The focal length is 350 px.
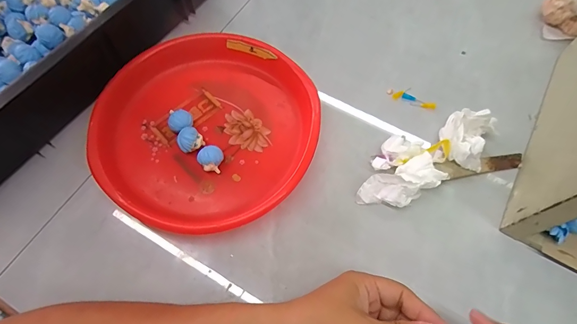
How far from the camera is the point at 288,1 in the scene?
520 millimetres

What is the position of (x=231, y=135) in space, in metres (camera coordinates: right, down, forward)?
(-0.068, -0.032, 0.419)

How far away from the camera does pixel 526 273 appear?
13.92 inches

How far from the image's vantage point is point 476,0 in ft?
1.714

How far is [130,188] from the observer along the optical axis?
1.202ft

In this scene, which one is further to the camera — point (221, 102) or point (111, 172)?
point (221, 102)

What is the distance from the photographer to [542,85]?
45.2cm

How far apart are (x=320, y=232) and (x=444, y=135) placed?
7.33 inches

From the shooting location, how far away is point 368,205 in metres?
0.383

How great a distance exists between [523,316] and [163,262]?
1.177ft

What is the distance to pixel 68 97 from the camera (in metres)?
0.392

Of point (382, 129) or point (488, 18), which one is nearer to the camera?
point (382, 129)

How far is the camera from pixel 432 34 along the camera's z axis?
49.4 centimetres

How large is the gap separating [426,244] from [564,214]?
0.120 metres

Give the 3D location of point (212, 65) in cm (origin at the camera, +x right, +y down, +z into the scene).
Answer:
(-10.1, -12.8, 46.0)

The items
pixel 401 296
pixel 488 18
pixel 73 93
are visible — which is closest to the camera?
pixel 401 296

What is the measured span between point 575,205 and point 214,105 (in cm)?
37.7

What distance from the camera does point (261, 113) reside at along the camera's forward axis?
437 millimetres

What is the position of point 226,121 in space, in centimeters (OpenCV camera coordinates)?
(-7.6, -4.9, 42.6)

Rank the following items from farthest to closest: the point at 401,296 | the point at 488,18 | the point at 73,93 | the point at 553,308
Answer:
the point at 488,18, the point at 73,93, the point at 553,308, the point at 401,296

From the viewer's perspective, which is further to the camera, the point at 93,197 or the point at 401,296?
the point at 93,197

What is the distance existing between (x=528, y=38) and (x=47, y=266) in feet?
2.179

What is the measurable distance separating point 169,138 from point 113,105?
0.079m
